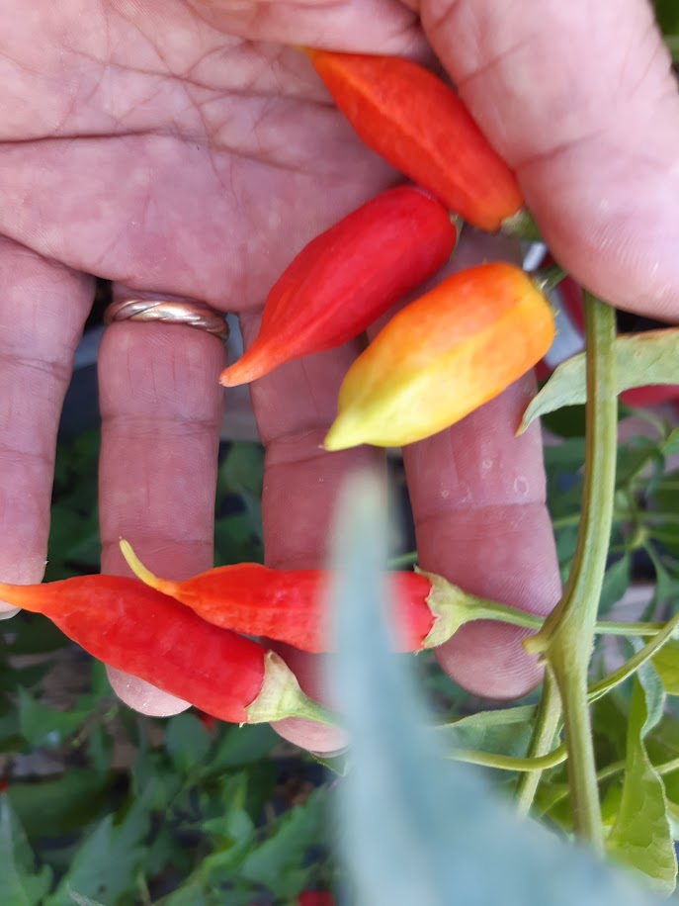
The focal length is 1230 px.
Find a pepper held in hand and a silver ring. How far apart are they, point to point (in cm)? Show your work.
Pepper held in hand: at (307, 603), depth ≈ 17.7 cm
Silver ring: at (169, 314), depth ≈ 22.8 cm
Gap across the image ≈ 5.5 cm
Depth gap = 22.8 - 17.7 = 5.1 cm
Total distance = √(gap across the image² + depth gap²) = √(5.5² + 5.1²) = 7.5 cm
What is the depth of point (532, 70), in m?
0.182
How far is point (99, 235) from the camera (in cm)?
22.6
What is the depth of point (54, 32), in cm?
21.7
